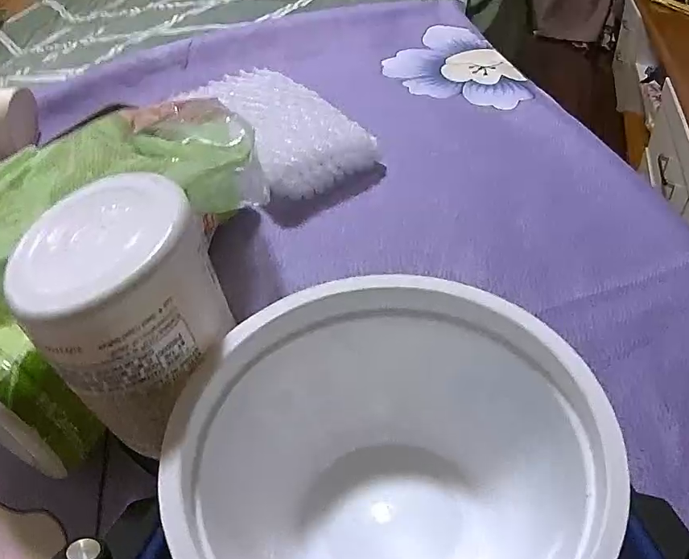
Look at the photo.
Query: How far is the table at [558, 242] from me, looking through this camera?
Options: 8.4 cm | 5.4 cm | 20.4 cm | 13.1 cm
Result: 20.4 cm
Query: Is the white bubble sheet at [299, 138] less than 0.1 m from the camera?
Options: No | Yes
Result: No
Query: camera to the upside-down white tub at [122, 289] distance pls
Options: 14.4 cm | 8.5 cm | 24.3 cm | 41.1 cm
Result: 8.5 cm
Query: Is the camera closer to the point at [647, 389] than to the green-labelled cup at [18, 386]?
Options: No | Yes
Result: No
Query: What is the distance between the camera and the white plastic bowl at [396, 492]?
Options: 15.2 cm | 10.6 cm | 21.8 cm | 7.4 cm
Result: 10.6 cm
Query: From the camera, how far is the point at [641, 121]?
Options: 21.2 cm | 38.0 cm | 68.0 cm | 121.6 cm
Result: 121.6 cm
